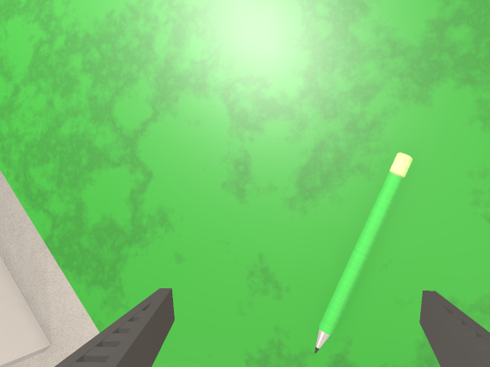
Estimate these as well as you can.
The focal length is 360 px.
Prompt: If I want the fingers aimed exactly at the point at (139, 69), how do I shift them without going forward (cm)?
Response: left: 13.0, up: 8.6

Prompt: Figure out the distance from the fingertips to the pen. Answer in cm. Just the number.
Response: 11.5

Prompt: how much to nudge the hand left or right for the point at (365, 37)
Answer in cm.
Response: right: 4.5

Prompt: I'd like the distance from the camera to the point at (300, 297). Answer in cm. Just the number.
Response: 24.9

Prompt: How far forward must the end effector still travel before its fingertips draw level with the point at (365, 37) (cm)? Just the number.
Response: 15.4

Prompt: Suppose you drive the end effector forward by 30cm. Would you still come up short of the point at (139, 69)? (yes/no)
Response: no

Prompt: What lateral offset separates the point at (300, 297) from the gripper's fingertips (cm)?
Response: right: 0.2

